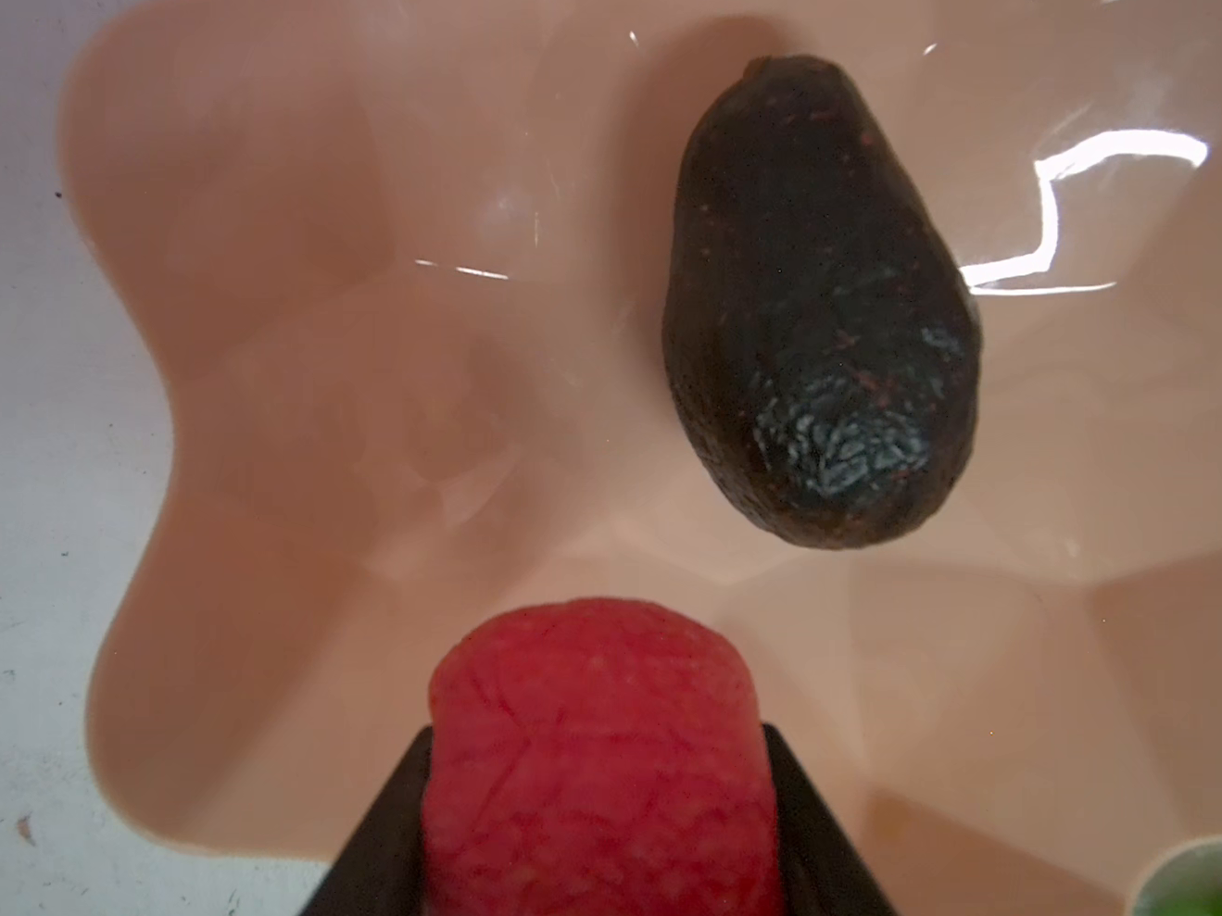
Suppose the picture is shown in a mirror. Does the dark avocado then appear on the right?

no

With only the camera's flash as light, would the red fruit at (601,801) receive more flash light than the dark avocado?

yes

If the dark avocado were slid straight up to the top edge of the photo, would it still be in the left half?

no

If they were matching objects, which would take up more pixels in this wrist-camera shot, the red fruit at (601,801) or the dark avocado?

the red fruit

